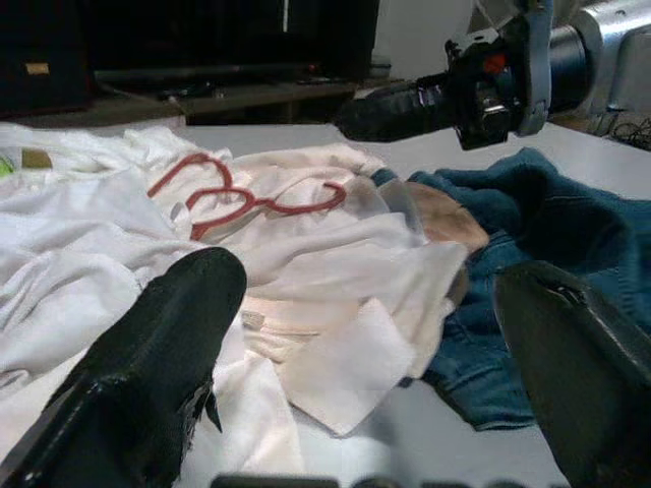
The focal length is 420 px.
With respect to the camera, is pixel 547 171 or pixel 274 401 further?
pixel 547 171

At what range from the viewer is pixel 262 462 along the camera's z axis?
181 mm

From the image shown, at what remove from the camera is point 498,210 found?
420 millimetres

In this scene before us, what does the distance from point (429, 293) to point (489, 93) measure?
12.2 centimetres

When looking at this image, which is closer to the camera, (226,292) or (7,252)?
(226,292)

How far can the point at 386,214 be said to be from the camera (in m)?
0.336

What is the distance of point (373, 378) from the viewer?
218mm

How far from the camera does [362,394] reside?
0.216 m

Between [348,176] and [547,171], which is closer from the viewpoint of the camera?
[547,171]

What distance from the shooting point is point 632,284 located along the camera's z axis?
25.7 centimetres

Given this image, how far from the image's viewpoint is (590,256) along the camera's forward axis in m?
0.341

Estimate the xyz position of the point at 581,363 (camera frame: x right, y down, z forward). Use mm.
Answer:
(43, 21, 70)

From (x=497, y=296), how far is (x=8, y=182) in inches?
17.90

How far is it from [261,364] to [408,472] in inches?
3.56

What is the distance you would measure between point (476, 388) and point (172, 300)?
7.54 inches

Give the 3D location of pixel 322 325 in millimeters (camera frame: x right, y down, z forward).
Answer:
(-4, 51, 250)

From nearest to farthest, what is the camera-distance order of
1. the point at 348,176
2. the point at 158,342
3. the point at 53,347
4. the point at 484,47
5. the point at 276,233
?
the point at 158,342 → the point at 53,347 → the point at 484,47 → the point at 276,233 → the point at 348,176

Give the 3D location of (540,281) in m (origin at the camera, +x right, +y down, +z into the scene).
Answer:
(0.044, 0.008, 0.085)

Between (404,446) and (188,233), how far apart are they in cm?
21.9

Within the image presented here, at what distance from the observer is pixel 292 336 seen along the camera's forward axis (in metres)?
0.251

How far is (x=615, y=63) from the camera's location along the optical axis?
22.4 cm

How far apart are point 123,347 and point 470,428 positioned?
0.675ft

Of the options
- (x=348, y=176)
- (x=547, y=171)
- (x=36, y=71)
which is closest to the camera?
(x=547, y=171)
